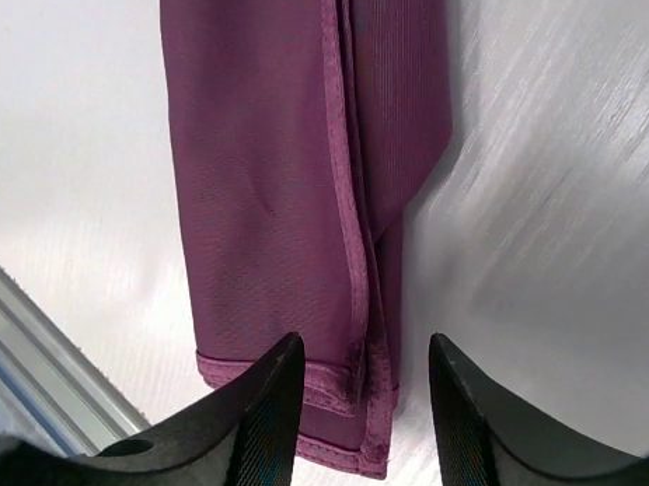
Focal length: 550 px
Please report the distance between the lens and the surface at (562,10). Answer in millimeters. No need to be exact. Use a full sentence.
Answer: The photo places the surface at (562,10) at a depth of 123 mm.
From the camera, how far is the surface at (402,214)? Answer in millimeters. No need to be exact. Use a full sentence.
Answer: The z-distance from the camera to the surface at (402,214) is 158 mm.
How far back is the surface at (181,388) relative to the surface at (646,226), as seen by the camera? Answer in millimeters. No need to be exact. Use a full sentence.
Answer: Taking the surface at (646,226) as the reference, the surface at (181,388) is farther away by 123 mm.
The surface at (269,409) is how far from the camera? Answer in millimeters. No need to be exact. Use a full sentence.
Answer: The range from the camera to the surface at (269,409) is 98 mm.
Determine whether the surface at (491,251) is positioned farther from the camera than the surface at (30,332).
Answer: no
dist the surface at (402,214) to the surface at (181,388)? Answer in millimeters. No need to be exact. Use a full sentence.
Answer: Going straight from the surface at (402,214) to the surface at (181,388) covers 140 mm.
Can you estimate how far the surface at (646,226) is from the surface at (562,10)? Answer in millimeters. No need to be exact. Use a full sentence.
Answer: distance from the surface at (562,10) to the surface at (646,226) is roughly 53 mm
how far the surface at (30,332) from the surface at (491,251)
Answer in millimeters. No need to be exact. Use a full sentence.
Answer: Measured in 3D, the distance from the surface at (30,332) to the surface at (491,251) is 273 mm.
